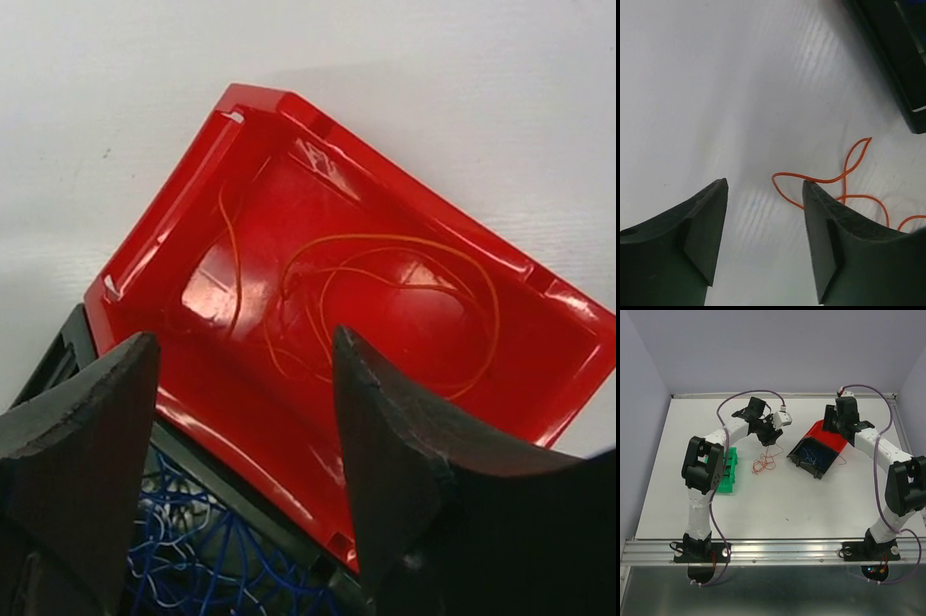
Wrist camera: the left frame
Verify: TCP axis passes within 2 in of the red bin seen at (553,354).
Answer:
No.
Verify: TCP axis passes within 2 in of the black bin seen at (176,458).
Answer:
No.
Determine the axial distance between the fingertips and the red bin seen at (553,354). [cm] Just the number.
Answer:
2.0
